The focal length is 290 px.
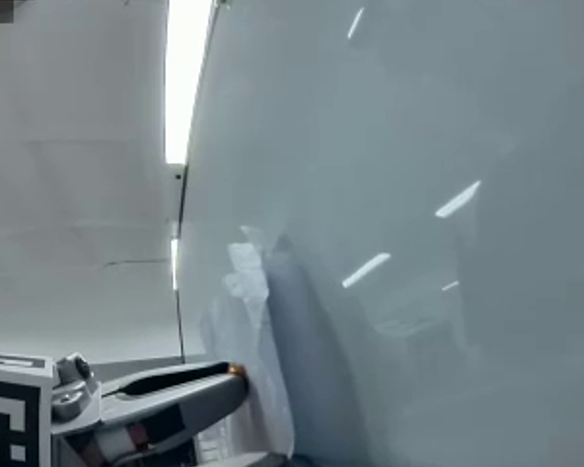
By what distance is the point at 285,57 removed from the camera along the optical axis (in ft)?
0.518

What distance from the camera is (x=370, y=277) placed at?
0.281ft

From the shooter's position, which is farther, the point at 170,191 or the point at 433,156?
the point at 170,191

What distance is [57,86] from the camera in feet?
7.080

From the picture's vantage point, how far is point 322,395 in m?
0.112

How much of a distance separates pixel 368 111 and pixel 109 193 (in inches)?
150.90

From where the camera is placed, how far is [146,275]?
4.502 meters

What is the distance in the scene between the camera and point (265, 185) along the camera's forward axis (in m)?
0.175

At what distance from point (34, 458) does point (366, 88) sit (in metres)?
0.233

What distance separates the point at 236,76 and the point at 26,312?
211.28 inches

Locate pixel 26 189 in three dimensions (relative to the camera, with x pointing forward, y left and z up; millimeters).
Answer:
(2728, 2988, 665)

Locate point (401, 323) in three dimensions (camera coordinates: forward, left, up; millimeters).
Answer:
(72, -29, -23)

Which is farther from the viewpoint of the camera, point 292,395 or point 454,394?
point 292,395

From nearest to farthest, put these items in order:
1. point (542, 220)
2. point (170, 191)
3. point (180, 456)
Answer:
1. point (542, 220)
2. point (180, 456)
3. point (170, 191)

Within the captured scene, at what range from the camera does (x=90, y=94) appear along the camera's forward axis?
234.0 centimetres

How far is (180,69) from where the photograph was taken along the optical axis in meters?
1.498

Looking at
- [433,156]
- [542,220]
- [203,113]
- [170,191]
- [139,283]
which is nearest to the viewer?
[542,220]

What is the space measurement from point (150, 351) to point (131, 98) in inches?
149.19

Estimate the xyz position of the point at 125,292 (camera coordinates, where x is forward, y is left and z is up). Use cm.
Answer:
(439.7, 276.7, -88.3)

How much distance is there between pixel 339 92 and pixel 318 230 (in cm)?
5.2

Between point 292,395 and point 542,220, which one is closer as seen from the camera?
point 542,220

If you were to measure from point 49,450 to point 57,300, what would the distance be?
5120 mm

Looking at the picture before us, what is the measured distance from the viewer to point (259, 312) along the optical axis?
13.8 centimetres
